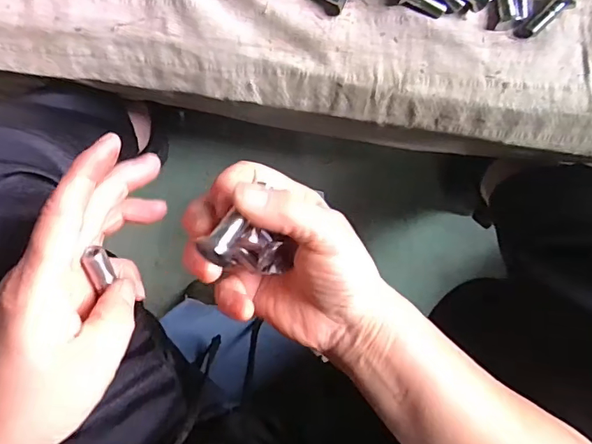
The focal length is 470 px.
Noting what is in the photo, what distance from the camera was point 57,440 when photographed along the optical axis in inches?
8.27

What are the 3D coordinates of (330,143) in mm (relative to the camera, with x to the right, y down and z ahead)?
(46, -108, 634)

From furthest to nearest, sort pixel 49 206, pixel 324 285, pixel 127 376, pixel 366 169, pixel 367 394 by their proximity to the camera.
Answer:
pixel 366 169 → pixel 127 376 → pixel 367 394 → pixel 324 285 → pixel 49 206

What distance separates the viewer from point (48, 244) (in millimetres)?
200

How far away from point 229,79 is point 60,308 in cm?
22.1

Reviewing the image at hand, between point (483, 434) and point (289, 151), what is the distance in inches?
17.92

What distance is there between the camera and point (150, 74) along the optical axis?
362 millimetres

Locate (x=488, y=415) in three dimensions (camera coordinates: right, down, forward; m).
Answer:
(0.098, 0.098, 0.257)

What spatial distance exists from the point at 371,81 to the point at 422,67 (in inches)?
1.62

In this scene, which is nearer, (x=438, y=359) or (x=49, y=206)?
(x=49, y=206)

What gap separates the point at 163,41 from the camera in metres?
0.345

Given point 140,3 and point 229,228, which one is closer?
point 229,228

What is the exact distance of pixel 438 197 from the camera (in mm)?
658

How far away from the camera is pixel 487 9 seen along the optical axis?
14.14 inches

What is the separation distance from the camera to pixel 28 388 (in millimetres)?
198

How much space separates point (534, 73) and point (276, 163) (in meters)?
0.356

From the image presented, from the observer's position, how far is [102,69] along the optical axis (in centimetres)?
36.0

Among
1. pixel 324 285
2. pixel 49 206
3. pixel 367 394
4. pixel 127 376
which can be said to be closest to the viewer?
pixel 49 206

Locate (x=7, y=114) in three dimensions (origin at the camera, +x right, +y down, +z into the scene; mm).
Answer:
(-194, -72, 302)

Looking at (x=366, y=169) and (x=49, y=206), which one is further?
(x=366, y=169)

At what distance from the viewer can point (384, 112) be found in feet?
1.261

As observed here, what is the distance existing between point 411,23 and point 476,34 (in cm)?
5.1

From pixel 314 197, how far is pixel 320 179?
14.87 inches
